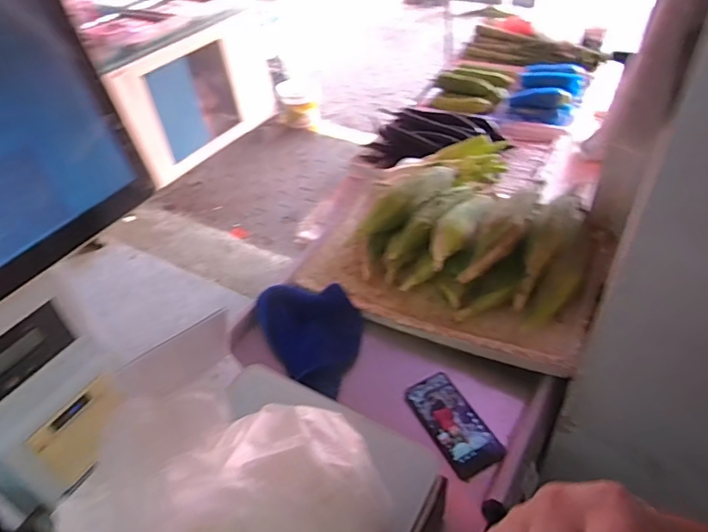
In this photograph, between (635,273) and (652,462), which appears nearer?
(635,273)

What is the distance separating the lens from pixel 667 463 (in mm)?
646

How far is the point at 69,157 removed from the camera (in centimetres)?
43.9

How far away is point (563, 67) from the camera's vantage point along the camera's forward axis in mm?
1832

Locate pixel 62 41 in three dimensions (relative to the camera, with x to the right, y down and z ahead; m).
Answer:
(-0.241, -0.185, 0.414)

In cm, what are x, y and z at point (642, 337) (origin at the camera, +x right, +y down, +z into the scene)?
(31.1, 7.6, 55.0)

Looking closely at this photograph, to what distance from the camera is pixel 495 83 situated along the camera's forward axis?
1.947 metres

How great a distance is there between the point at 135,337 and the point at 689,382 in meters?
2.002

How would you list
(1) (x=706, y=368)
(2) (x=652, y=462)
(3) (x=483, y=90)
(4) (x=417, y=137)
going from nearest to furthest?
(1) (x=706, y=368), (2) (x=652, y=462), (4) (x=417, y=137), (3) (x=483, y=90)

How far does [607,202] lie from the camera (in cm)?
89.8

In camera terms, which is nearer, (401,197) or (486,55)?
(401,197)

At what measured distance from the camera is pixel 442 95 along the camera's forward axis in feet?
6.877

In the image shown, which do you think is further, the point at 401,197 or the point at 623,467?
the point at 401,197

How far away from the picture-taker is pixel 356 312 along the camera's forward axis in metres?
0.915

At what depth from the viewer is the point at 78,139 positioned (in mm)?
443

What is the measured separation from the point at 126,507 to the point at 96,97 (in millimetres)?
345

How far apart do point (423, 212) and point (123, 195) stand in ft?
1.921

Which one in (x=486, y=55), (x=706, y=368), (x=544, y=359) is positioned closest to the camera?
(x=706, y=368)

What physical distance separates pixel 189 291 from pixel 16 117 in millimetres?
2023

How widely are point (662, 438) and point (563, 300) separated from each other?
0.915 feet

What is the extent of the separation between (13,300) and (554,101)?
5.876 ft

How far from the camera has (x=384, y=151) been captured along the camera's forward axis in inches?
66.30

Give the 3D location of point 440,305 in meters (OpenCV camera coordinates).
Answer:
(0.153, 0.069, 0.902)
